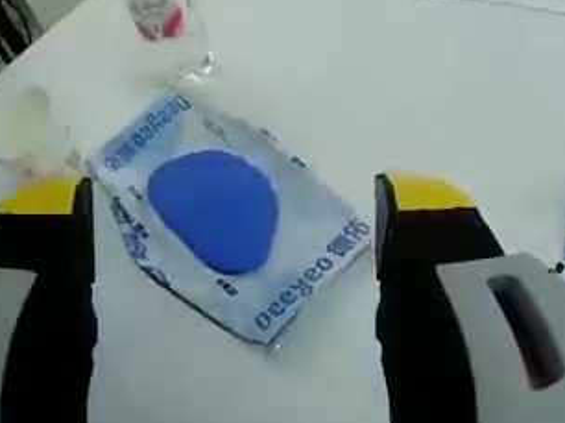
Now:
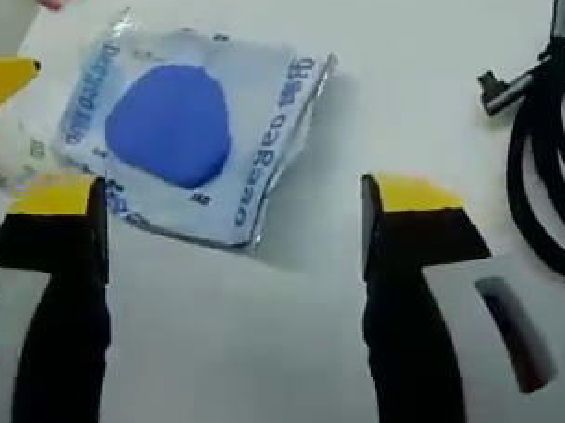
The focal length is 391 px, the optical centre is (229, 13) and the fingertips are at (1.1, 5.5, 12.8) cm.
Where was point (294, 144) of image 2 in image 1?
[331, 287]
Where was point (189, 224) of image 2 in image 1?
[209, 302]
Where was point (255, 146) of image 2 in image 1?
[295, 273]
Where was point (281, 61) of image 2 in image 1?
[342, 214]
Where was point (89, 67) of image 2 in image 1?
[156, 109]
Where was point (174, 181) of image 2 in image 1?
[204, 259]
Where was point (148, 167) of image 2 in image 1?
[182, 233]
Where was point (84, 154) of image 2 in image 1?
[118, 185]
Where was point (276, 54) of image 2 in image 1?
[340, 207]
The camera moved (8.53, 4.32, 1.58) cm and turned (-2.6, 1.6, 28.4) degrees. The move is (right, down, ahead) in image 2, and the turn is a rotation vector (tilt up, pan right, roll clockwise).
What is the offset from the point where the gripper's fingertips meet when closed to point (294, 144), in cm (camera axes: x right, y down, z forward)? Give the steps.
In image 1: (331, 287)
Lens distortion: too large to triangulate
Estimated depth ≈ 16.8 cm
Right of the camera ≈ 3.0 cm
Down from the camera ≈ 5.9 cm
Offset = (right, down, depth) - fingertips = (3.0, 5.9, 16.8) - (1.1, 5.5, 12.8) = (1.9, 0.4, 4.0) cm
Would the fingertips close on that exact spot? no
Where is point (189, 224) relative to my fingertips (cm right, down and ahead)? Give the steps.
In image 1: (209, 302)
Lens distortion: too large to triangulate
Estimated depth ≈ 18.1 cm
Right of the camera ≈ -2.1 cm
Down from the camera ≈ 11.0 cm
Offset = (right, down, depth) - fingertips = (-2.1, 11.0, 18.1) - (1.1, 5.5, 12.8) = (-3.2, 5.5, 5.3) cm
Would the fingertips close on that exact spot? no
